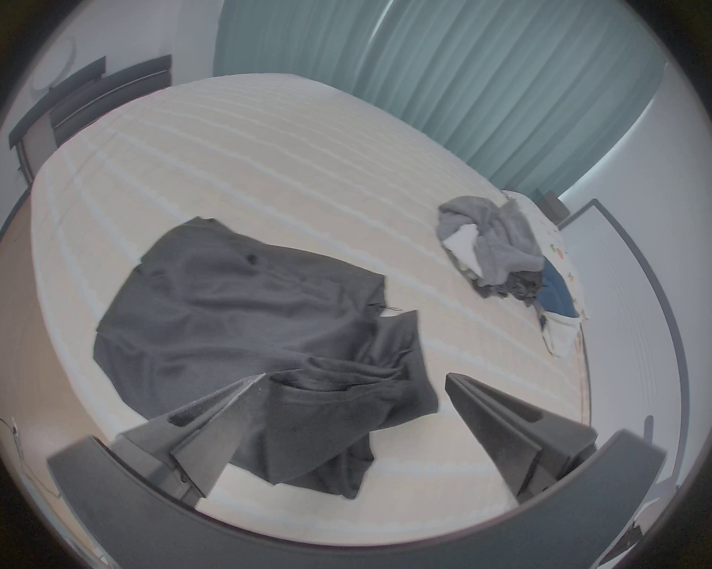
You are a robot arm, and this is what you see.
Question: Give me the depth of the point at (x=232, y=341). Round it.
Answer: Roughly 14 centimeters

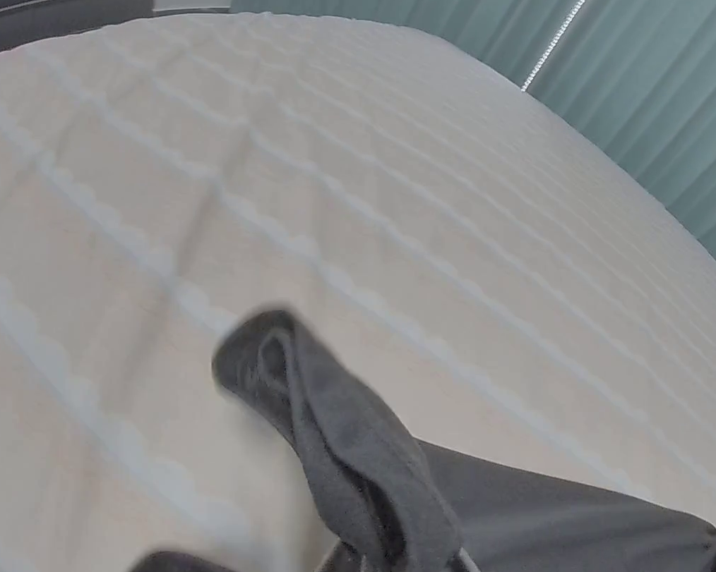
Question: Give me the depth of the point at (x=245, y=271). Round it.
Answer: Roughly 22 centimeters

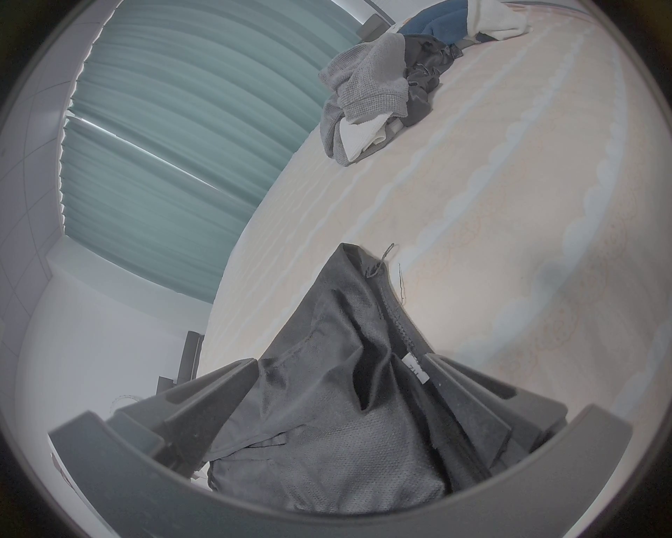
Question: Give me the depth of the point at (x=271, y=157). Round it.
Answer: Roughly 123 centimeters

